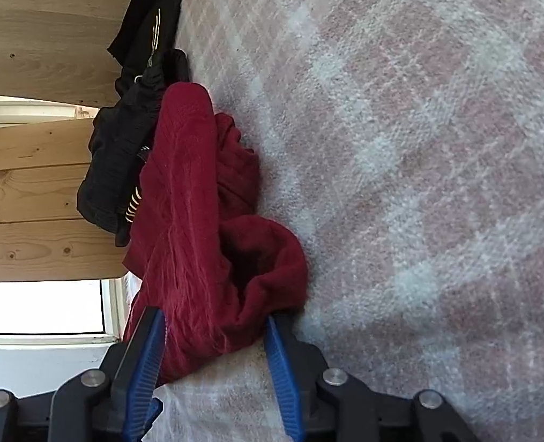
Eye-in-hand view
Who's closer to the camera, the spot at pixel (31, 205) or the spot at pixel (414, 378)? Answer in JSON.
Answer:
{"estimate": "spot at pixel (414, 378)"}
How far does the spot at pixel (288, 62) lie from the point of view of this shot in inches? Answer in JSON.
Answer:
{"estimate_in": 4.9}
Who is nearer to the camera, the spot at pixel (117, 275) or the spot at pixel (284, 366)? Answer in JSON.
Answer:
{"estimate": "spot at pixel (284, 366)"}
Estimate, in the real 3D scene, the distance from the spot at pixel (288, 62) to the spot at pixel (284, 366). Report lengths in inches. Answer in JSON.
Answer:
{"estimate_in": 4.4}
